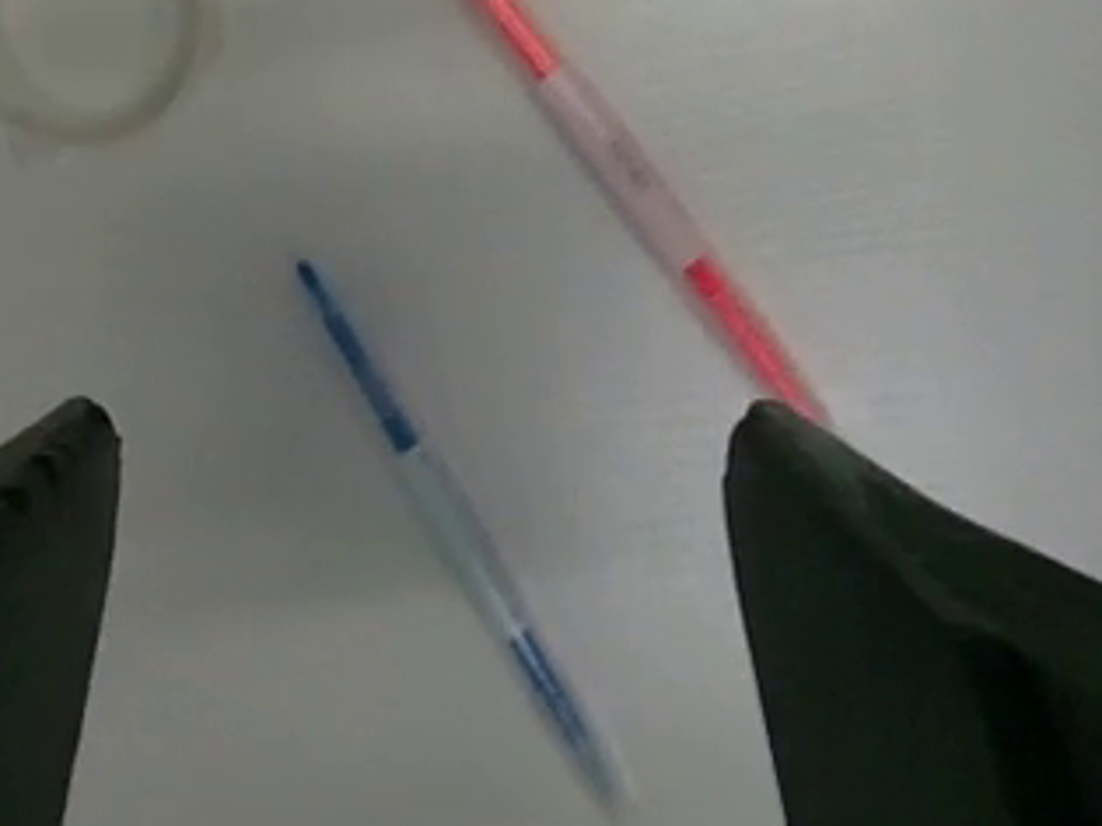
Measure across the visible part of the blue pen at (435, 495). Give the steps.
Physical size: about 14.2 cm
Edge pixels: (304, 265), (614, 809)
Apparent size = sqrt((614 - 304)^2 + (809 - 265)^2) = 626 px
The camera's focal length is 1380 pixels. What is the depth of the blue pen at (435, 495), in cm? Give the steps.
Distance = focal length * physical size / apparent size = 1380 * 14.2 / 626 = 31.3 cm
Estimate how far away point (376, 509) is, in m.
0.295
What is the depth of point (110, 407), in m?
0.291
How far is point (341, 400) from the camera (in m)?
0.290
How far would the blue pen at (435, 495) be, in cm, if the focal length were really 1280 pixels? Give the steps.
Distance = focal length * physical size / apparent size = 1280 * 14.2 / 626 = 29.0 cm
